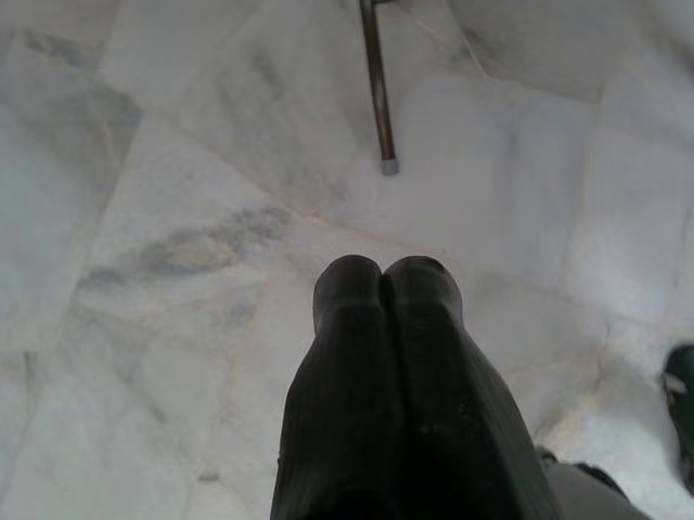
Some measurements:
For this image, determine the depth of pixel (334, 241).
Answer:
66.2 centimetres
Pixel (406, 205): how much farther than pixel (407, 323)?
Answer:
58.1 centimetres
How far back from the lens is pixel (536, 330)?
Answer:
59.8 centimetres
So how far away from us is pixel (641, 395) in this picture?
Answer:
56.5 centimetres
distance from camera to pixel (684, 406)?
Answer:
55.1 centimetres
